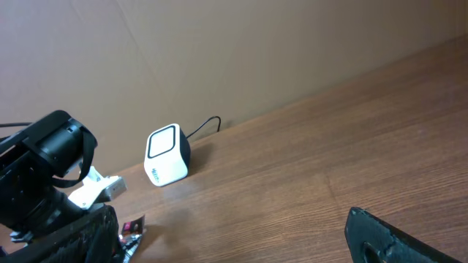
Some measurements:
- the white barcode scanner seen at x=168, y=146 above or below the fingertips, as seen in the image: Above
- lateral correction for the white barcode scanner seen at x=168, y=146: Left
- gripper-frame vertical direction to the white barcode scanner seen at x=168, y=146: Down
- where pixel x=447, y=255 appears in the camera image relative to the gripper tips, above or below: Below
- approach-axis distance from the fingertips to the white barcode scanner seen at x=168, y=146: 38.6 centimetres
